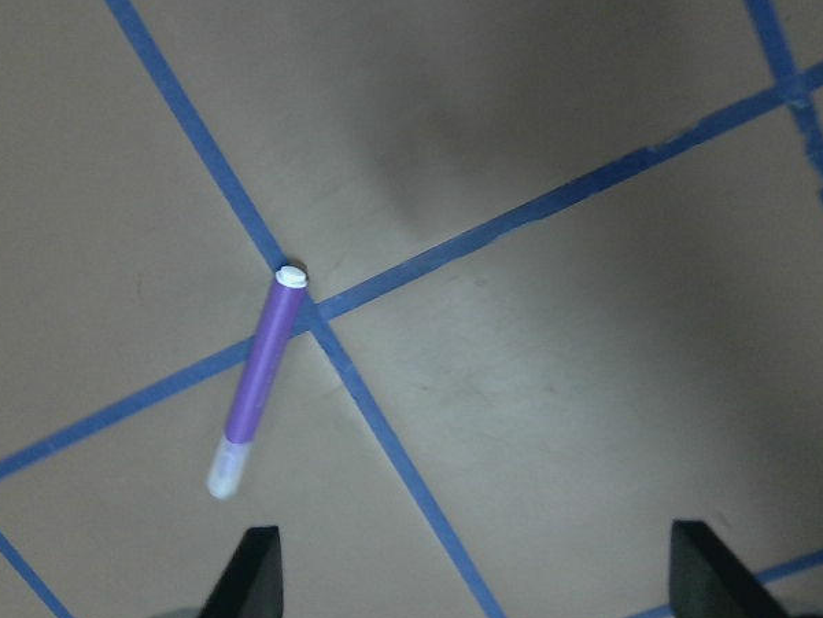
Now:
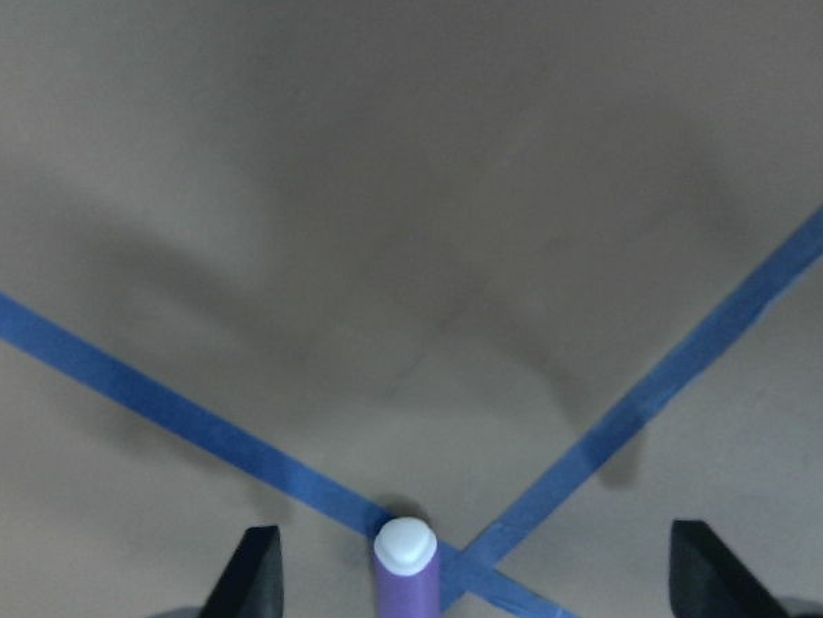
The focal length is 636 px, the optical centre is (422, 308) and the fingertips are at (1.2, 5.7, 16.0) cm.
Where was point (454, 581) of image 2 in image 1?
[305, 321]
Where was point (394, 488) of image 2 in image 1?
[298, 250]
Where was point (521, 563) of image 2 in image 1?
[342, 326]
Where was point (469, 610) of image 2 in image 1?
[306, 343]
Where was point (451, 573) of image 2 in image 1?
[305, 315]
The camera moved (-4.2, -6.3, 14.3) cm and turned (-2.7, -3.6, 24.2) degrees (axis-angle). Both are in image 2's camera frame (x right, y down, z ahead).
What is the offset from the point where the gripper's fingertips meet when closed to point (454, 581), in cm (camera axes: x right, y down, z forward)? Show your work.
In image 1: (305, 321)
Lens distortion: small
Corrected for the turn = (305, 321) rotated by (2.7, 3.6, -24.2) degrees = (354, 330)
Parallax in y = 330 − 581 = -251 px
Pixels from centre = 330 − 308 = 22 px
Depth = (focal length × move down − pixels from centre × move ahead) ÷ parallax = (636 × (-6.3) − 22 × 14.3) ÷ (-251) = (-4006.8 − 314.6) ÷ (-251) = -4321.4 ÷ (-251) = 17.2 cm
Right of the camera = (x − centre x) × depth ÷ focal length = (454 − 422) × 17.2 ÷ 636 = 0.9 cm
Down from the camera = (y − centre y) × depth ÷ focal length = (581 − 308) × 17.2 ÷ 636 = 7.4 cm
Offset = (right, down, depth) − fingertips = (0.9, 7.4, 17.2) − (1.2, 5.7, 16.0) = (-0.3, 1.7, 1.2) cm
Between the fingers? maybe
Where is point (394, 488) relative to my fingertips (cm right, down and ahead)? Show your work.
In image 1: (298, 250)
Lens distortion: small
Corrected for the turn = (298, 250) rotated by (2.7, 3.6, -24.2) degrees = (319, 269)
Parallax in y = 269 − 488 = -219 px
Pixels from centre = 269 − 308 = -39 px
Depth = (focal length × move down − pixels from centre × move ahead) ÷ parallax = (636 × (-6.3) − (-39) × 14.3) ÷ (-219) = (-4006.8 − (-557.7)) ÷ (-219) = -3449.1 ÷ (-219) = 15.7 cm
Right of the camera = (x − centre x) × depth ÷ focal length = (394 − 422) × 15.7 ÷ 636 = -0.7 cm
Down from the camera = (y − centre y) × depth ÷ focal length = (488 − 308) × 15.7 ÷ 636 = 4.4 cm
Offset = (right, down, depth) − fingertips = (-0.7, 4.4, 15.7) − (1.2, 5.7, 16.0) = (-1.9, -1.3, -0.3) cm
Between the fingers? maybe
